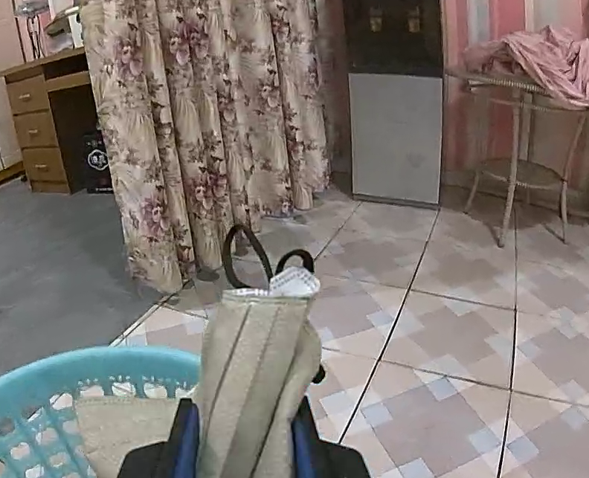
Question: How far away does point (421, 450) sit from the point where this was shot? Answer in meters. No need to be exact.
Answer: 0.75

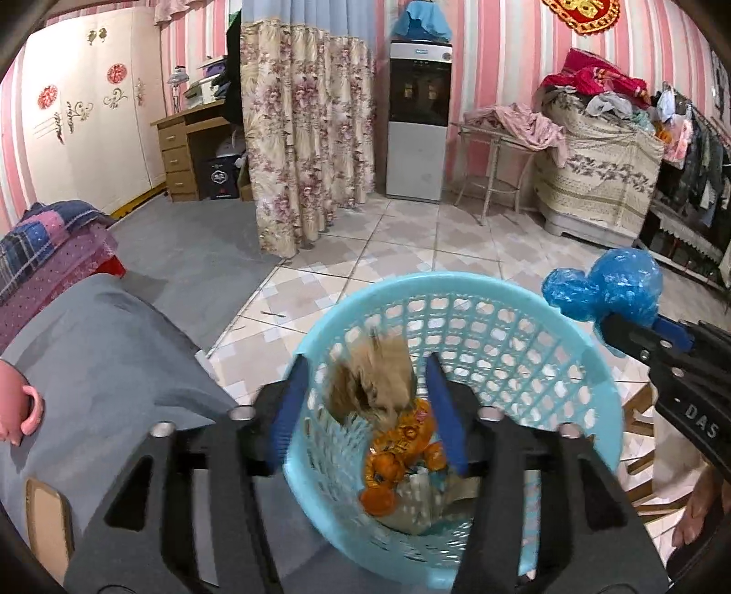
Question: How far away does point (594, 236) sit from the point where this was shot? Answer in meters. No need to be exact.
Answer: 1.30

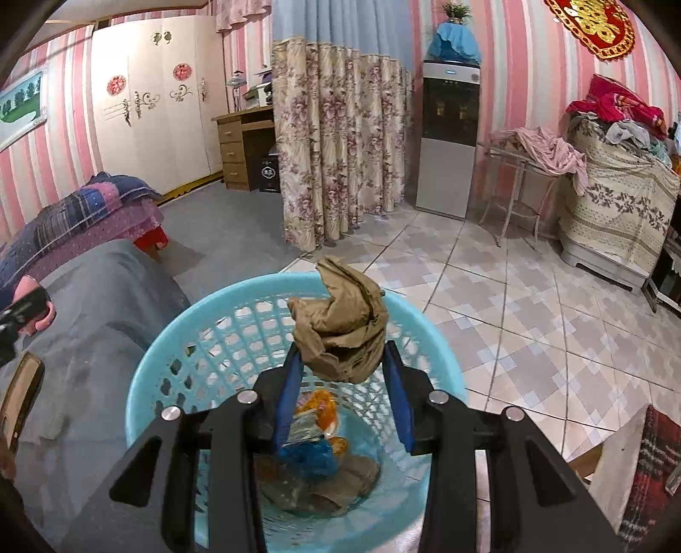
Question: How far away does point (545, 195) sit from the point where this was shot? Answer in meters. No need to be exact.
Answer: 1.23

